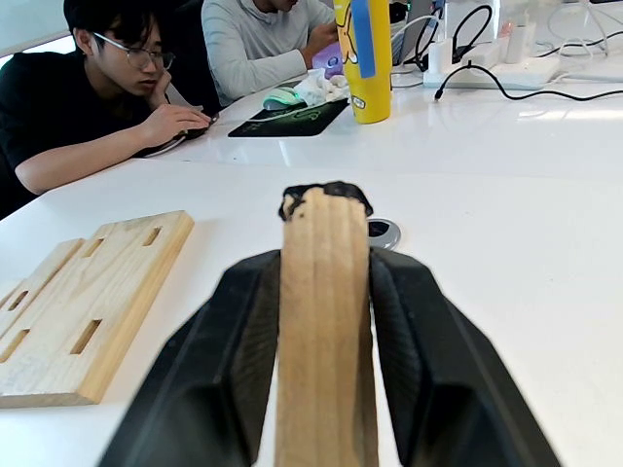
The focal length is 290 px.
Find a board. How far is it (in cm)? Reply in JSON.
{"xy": [70, 330], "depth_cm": 28.0}
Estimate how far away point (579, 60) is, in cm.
53.2
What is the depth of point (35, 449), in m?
0.219
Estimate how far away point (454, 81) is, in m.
0.574
